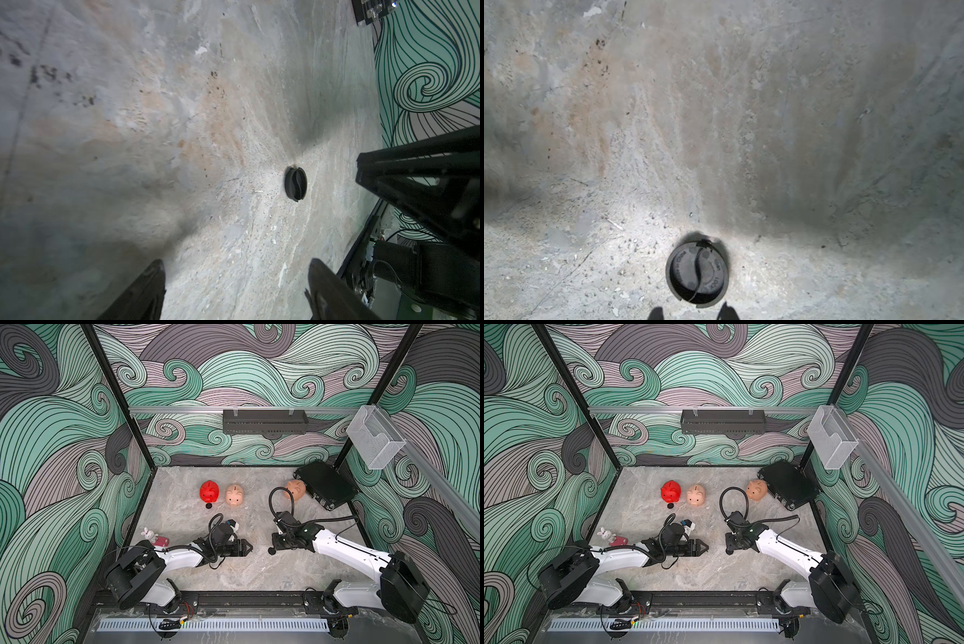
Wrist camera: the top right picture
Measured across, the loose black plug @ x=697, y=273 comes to 0.037 m.
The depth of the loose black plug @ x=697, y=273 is 0.160 m.
